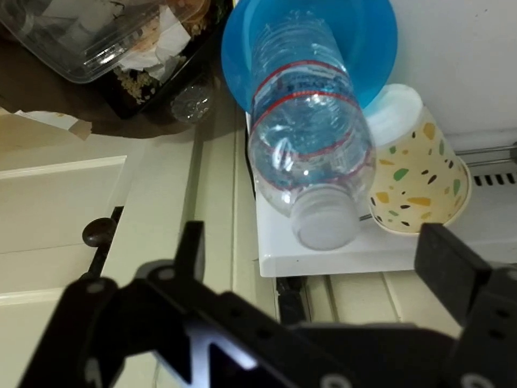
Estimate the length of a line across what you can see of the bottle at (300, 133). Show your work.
Real size ≈ 5.6 cm
Opposite edges: (248, 149), (362, 115)
Apparent size = √((362 - 248)² + (149 - 115)²) = 119 px
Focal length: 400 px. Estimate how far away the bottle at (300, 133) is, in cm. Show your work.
Distance = focal length · real size / apparent size = 400 · 5.6 / 119 = 18.8 cm
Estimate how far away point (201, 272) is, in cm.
14.5
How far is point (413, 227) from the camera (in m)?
0.33
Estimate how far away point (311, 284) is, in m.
0.41
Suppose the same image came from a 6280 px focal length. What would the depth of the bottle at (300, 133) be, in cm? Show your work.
Distance = focal length · real size / apparent size = 6280 · 5.6 / 119 = 295.5 cm
